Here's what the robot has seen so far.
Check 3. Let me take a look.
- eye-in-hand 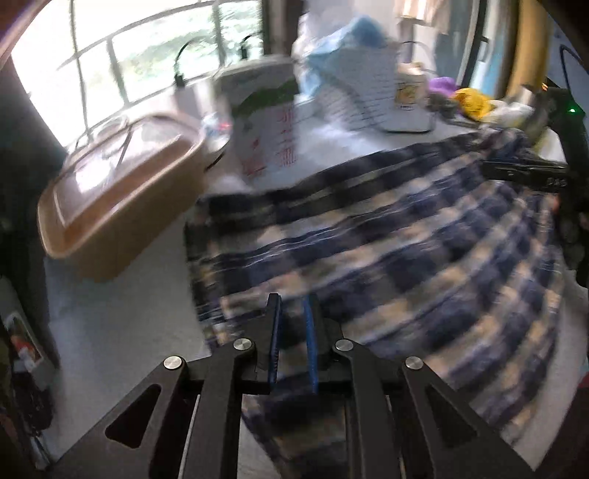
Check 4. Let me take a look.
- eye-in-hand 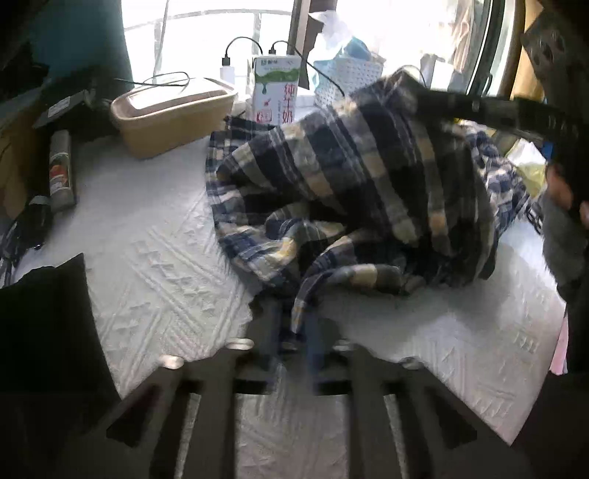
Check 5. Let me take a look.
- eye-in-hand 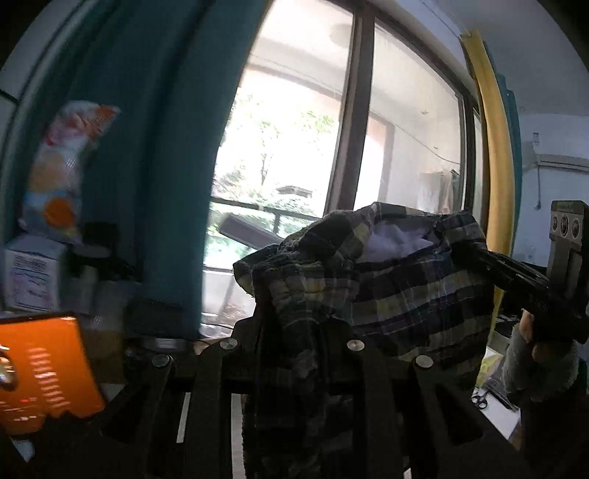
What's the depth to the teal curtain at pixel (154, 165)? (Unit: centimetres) 34.2 cm
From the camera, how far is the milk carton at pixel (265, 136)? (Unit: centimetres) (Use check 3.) 18.0 cm
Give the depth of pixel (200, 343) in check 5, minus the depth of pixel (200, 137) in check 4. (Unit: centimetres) 15.6 cm
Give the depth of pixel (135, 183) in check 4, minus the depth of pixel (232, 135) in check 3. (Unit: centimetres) 2.5 cm
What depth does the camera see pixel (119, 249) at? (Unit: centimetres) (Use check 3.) 13.7 cm
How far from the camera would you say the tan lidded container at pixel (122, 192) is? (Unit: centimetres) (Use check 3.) 12.5 cm
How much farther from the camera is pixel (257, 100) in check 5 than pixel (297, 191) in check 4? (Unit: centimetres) 40.4 cm
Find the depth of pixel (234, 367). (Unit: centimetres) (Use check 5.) 6.8 cm
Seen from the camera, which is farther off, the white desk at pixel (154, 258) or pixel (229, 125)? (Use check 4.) pixel (229, 125)
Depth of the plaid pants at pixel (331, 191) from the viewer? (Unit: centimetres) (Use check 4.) 14.2 cm
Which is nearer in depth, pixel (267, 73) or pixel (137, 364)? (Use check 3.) pixel (137, 364)
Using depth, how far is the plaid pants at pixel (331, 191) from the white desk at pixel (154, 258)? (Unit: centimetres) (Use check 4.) 13.1 cm
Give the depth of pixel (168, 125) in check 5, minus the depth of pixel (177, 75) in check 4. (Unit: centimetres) 7.3 cm
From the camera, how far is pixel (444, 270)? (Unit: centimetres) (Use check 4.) 14.1 cm
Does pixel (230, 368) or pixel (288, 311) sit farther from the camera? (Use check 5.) pixel (288, 311)
